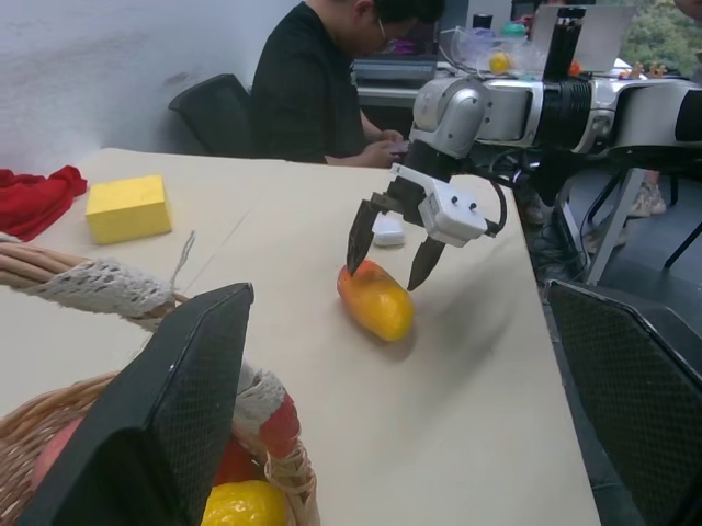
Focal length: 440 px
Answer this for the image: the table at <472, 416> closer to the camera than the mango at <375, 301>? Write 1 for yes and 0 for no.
1

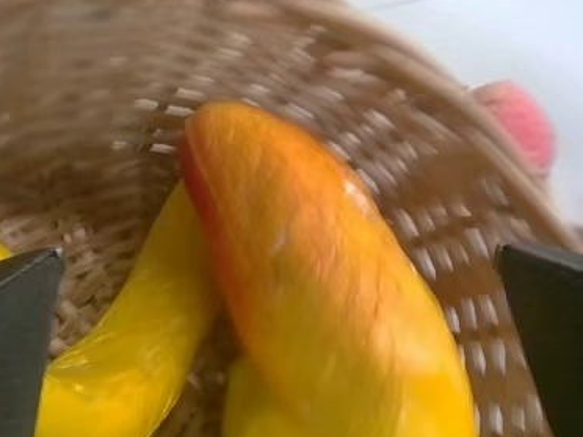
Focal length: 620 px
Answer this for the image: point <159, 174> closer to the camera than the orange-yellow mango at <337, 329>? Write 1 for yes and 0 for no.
0

